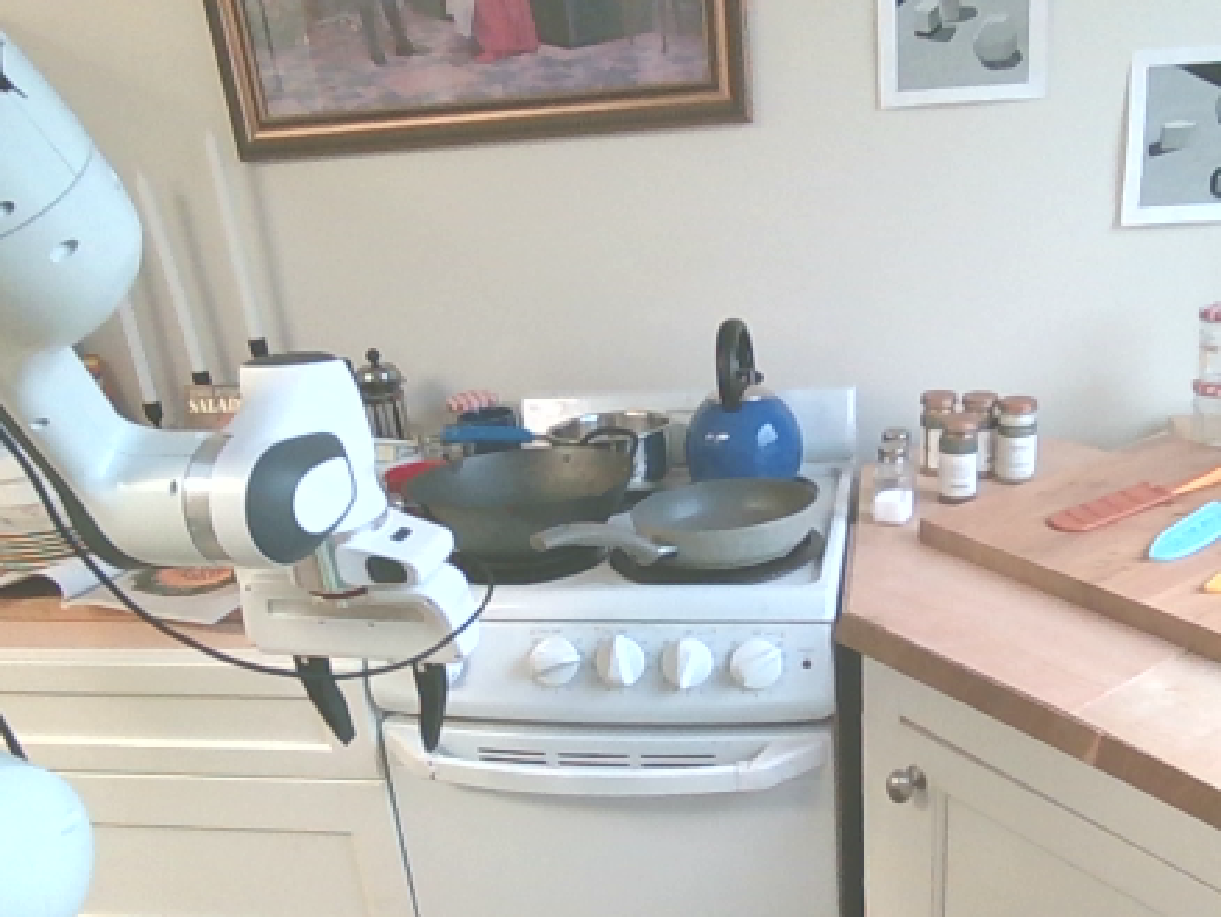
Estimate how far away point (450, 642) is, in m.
0.870
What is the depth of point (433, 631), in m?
0.871
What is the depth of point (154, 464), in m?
0.730
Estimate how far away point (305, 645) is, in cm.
91.0
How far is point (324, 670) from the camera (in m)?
0.932
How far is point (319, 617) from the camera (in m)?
0.893
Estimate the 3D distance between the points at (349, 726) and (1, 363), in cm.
45.5
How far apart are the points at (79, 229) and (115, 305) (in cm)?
5.1
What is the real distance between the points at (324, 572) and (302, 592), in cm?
5.9
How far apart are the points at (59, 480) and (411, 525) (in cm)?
24.5
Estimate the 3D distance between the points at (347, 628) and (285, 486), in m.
0.199
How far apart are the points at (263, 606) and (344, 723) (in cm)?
13.1
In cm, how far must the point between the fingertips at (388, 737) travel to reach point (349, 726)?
4.0
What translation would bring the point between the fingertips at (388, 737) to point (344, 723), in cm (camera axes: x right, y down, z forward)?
-4.0, -1.2, 0.1
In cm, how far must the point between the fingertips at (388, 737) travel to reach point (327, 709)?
5.8
